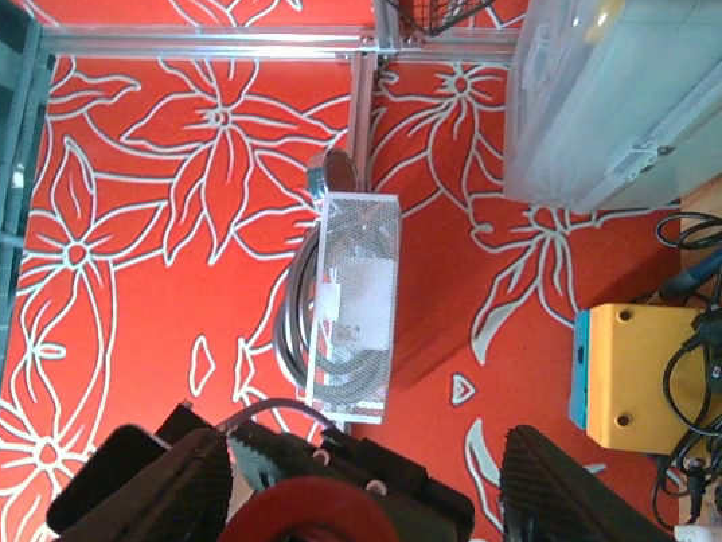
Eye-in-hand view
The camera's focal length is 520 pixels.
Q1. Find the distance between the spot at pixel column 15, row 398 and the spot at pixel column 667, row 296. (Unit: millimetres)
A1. About 859 millimetres.

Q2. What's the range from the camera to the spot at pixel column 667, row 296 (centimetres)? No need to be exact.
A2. About 56 centimetres.

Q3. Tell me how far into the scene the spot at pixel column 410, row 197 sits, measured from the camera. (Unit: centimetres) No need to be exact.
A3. About 74 centimetres.

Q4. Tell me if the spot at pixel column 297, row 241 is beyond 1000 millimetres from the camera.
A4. No.

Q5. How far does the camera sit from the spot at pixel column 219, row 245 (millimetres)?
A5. About 748 millimetres.

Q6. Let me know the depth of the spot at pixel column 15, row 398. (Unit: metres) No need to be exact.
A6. About 0.74 metres.

